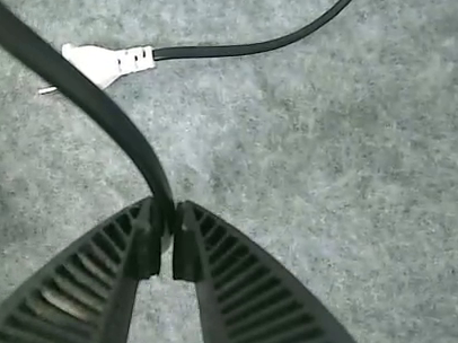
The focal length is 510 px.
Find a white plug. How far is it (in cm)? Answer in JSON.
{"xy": [103, 66], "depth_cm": 21.3}
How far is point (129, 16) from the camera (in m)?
0.228
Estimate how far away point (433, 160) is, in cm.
20.3
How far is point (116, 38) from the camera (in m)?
0.227
